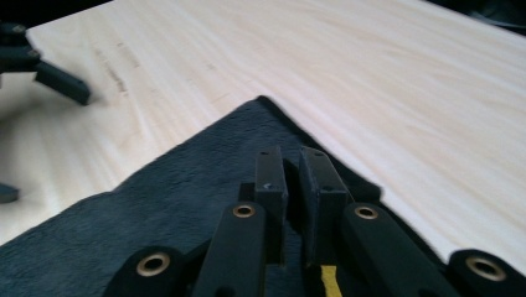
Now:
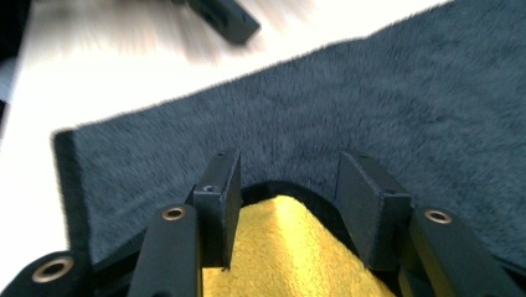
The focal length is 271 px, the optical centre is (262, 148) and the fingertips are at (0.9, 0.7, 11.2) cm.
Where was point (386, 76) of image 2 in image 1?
[127, 226]
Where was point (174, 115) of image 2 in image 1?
out of view
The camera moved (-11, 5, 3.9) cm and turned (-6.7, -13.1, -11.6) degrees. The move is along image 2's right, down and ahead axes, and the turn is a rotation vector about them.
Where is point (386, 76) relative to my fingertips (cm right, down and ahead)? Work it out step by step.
Match in image 1: (127, 226)
Lens distortion: small
With the camera's turn undone = (127, 226) rotated by (6.7, 13.1, 11.6) degrees = (191, 168)
Parallax in x = 191 - 386 = -195 px
Pixels from centre = 191 - 262 = -71 px
Depth = (focal length · move right - pixels from centre · move ahead) / parallax = (271 · (-11) - (-71) · 3.9) / (-195) = (-2981 - (-276.9)) / (-195) = -2704.1 / (-195) = 13.9 cm
Right of the camera = (x - centre x) · depth / focal length = (386 - 262) · 13.9 / 271 = 6.4 cm
Down from the camera = (y - centre y) · depth / focal length = (76 - 148) · 13.9 / 271 = -3.7 cm
Offset = (right, down, depth) - fingertips = (6.4, -3.7, 13.9) - (0.9, 0.7, 11.2) = (5.5, -4.4, 2.7) cm
If I closed now, would that point be between the fingertips? no
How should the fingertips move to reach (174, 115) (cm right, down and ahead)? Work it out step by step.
Match in image 1: out of view, so can't triangulate
Depth by eye ≈ 14.2 cm
Right of the camera = (x - centre x) · depth / focal length = (174 - 262) · 14.2 / 271 = -4.6 cm
Down from the camera = (y - centre y) · depth / focal length = (115 - 148) · 14.2 / 271 = -1.7 cm
Offset = (right, down, depth) - fingertips = (-4.6, -1.7, 14.2) - (0.9, 0.7, 11.2) = (-5.5, -2.4, 3.0) cm
If I closed now, would that point be between the fingertips? no
